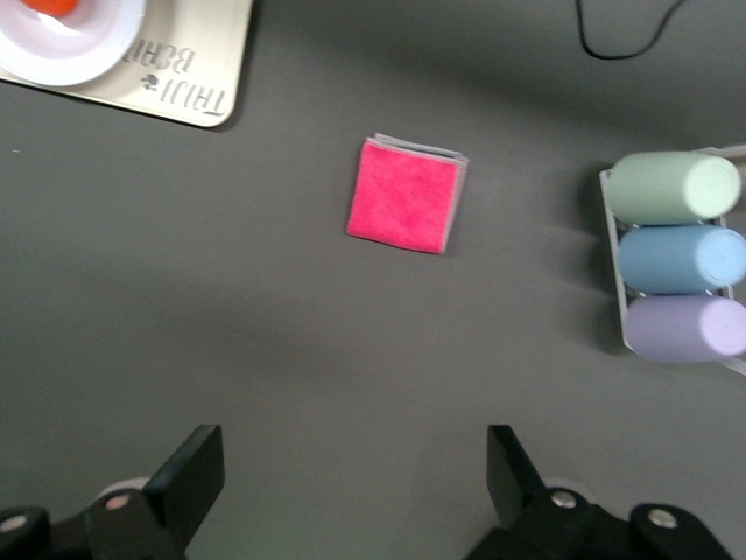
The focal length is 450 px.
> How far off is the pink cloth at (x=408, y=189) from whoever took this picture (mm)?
530 mm.
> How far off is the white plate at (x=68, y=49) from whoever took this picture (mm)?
530 mm.
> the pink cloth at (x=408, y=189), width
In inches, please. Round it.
5 in.
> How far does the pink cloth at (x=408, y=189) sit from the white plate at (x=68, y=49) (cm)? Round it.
44 cm.
